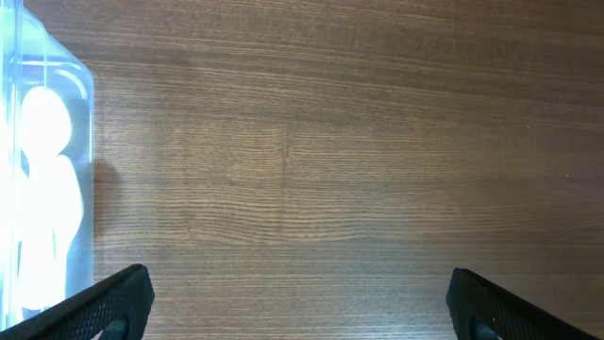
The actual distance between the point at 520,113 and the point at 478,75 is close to 58mm.
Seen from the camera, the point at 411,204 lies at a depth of 278mm.
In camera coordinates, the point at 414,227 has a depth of 277mm.
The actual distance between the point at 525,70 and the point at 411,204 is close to 189mm.
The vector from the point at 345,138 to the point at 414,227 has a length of 102mm.
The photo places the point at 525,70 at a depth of 311mm.
